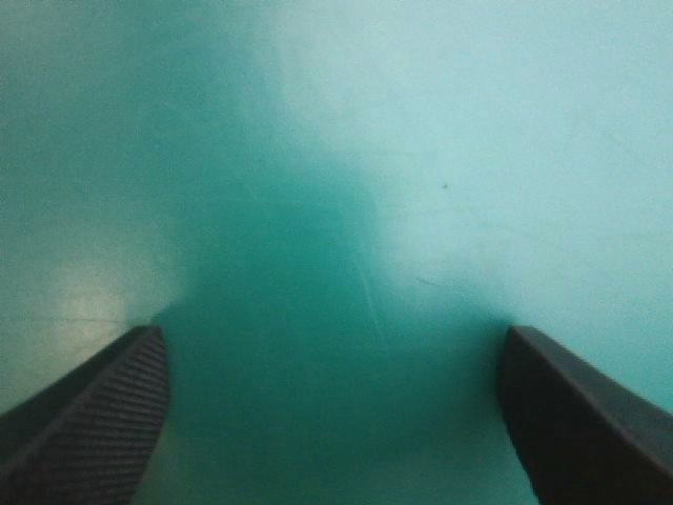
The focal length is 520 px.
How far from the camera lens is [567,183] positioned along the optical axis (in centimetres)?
11.6

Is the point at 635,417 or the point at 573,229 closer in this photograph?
the point at 635,417

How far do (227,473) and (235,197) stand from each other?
65 millimetres

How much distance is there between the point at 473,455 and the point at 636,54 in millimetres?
96

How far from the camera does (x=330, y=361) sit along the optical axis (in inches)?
4.71

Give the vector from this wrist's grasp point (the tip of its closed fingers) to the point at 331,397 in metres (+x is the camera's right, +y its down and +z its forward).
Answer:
(-0.002, 0.008, 0.001)

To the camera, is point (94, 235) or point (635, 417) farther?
point (94, 235)

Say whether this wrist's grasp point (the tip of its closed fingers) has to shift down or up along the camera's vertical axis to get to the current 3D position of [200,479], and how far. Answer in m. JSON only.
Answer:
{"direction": "down", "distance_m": 0.027}

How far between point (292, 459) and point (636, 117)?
10.9cm

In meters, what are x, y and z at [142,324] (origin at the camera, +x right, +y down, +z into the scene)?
(-0.043, 0.022, 0.119)

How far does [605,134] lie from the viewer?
0.376ft

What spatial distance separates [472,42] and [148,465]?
12.0 cm

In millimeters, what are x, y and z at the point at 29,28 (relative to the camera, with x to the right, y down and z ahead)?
(-65, -42, 112)

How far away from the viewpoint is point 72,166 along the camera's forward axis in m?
0.12

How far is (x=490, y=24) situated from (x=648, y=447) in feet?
0.28

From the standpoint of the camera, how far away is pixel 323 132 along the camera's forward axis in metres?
0.11

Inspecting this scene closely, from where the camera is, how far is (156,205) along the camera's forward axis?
11.6cm

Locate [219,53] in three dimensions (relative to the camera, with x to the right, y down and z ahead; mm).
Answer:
(-24, -37, 112)

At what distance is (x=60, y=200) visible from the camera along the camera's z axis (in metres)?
0.12

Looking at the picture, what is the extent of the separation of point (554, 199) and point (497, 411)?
1.99 inches

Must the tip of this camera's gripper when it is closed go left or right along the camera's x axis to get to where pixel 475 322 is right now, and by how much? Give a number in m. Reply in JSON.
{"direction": "right", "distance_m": 0.031}

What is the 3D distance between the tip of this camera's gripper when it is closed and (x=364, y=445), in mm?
20

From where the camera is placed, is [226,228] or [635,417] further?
[226,228]

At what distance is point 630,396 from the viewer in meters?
0.09

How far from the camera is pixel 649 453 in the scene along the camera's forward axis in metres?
0.07
